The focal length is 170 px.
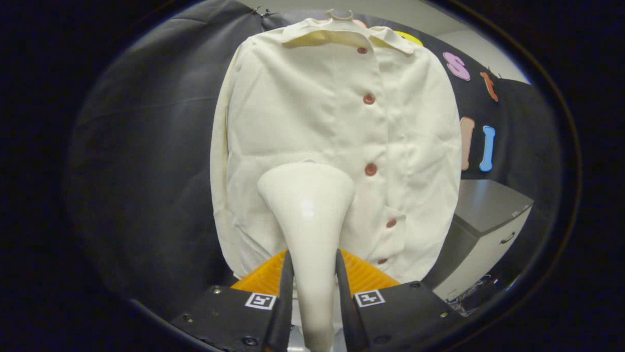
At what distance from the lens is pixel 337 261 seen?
0.12 metres

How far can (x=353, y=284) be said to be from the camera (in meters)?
0.08

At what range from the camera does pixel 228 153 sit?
0.19 meters

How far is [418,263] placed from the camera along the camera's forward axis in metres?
0.19

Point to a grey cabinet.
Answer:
[485, 221]

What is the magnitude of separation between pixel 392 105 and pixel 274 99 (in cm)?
14.2

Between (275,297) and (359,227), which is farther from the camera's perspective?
(359,227)

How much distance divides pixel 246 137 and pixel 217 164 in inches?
2.23

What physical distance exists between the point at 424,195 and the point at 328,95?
19.1 centimetres

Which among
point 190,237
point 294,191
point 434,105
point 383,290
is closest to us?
point 383,290

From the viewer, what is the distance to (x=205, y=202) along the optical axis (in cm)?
31.7

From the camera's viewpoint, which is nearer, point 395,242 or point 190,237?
point 395,242

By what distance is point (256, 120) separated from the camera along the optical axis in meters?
0.17

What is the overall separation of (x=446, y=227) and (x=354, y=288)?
0.23m

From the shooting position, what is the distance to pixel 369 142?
176mm

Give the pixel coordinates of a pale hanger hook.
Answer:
(339, 13)

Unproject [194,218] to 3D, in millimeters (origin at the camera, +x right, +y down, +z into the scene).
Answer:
(-274, 109, 295)

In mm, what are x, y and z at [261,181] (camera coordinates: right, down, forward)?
(-52, 7, 165)

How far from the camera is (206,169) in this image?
1.069ft
